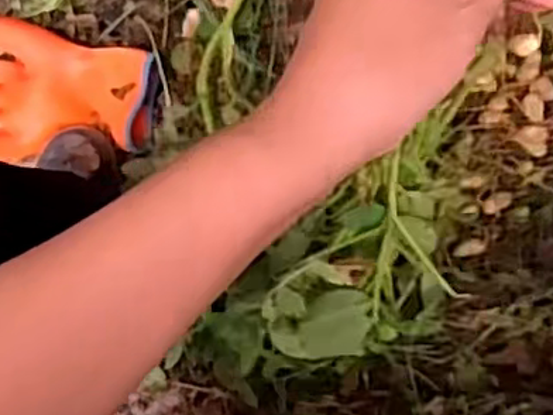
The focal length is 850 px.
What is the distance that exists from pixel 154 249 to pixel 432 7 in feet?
0.415

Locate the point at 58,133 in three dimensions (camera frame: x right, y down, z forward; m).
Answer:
(-0.212, -0.073, 0.813)

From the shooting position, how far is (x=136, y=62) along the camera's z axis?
0.796 meters

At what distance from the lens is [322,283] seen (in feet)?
1.664

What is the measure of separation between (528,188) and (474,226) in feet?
0.191

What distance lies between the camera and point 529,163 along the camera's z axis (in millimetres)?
797

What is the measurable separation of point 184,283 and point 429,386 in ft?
1.703

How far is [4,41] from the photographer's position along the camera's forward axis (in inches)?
32.34

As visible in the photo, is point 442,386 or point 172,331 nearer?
point 172,331

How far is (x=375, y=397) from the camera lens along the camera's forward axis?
764 millimetres

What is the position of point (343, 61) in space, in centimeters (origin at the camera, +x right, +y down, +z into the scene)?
(2.2, -5.0, 29.8)

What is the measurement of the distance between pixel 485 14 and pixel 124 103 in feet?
1.770

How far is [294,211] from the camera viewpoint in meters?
0.308

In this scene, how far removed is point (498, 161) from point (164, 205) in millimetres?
541

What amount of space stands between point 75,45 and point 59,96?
51 millimetres

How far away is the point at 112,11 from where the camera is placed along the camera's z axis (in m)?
0.817

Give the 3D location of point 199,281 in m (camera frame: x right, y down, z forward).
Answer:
(-0.028, 0.027, 0.305)

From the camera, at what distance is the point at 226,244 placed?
0.302 meters

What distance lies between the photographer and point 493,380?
0.790 meters
